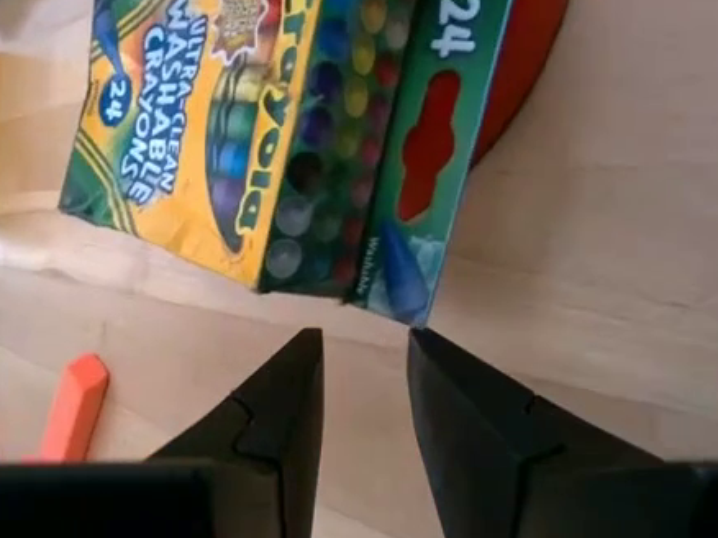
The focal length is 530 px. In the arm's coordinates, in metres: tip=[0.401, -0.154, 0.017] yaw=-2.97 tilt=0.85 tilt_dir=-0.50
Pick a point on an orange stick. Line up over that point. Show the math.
Orange stick: pixel (84, 379)
Going straight down, the gripper lands at: (448, 347)
Error right in the picture ≈ -0.169 m
Error up in the picture ≈ -0.017 m
Picture right, in the arm's axes = (cos(yaw), sin(yaw)) = (cos(-2.97), sin(-2.97)) = (-0.985, -0.171)
Picture up, in the arm's axes = (-sin(yaw), cos(yaw)) = (0.171, -0.985)
Move = error right · picture right + error up · picture up = -0.169 · (-0.985, -0.171) + (-0.017) · (0.171, -0.985) = (0.164, 0.046) m
Goal = tip + move = (0.401, -0.154) + (0.164, 0.046) = (0.565, -0.108) m
Distance to move = √(0.164² + 0.046²) = 0.170 m
Lined up to begin with (within 0.02 m)? 0.170 ≥ 0.02, so no
